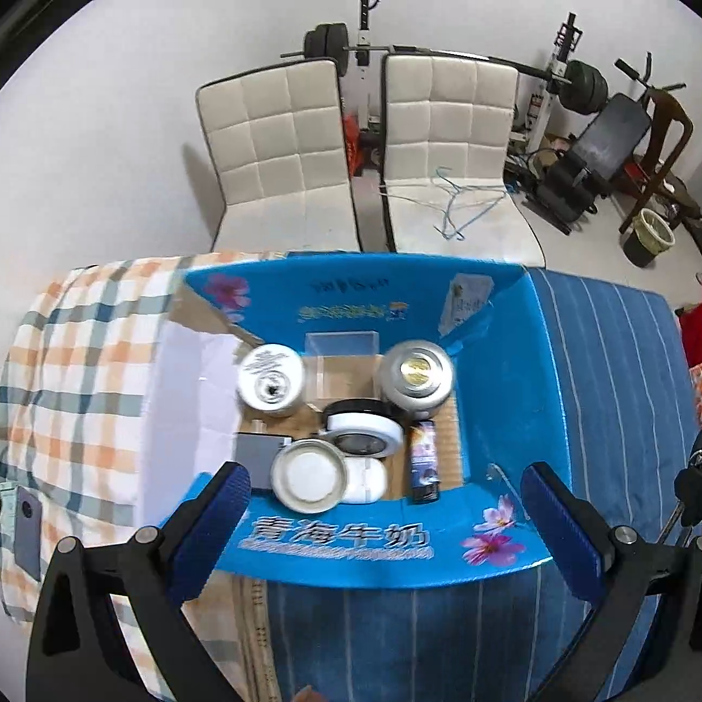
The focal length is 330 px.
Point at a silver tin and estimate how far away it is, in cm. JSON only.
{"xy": [415, 373], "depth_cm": 28.1}
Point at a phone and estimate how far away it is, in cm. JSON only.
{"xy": [256, 452], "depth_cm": 27.5}
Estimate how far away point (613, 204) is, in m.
1.53
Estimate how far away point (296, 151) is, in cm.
75.1
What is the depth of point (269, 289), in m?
0.28
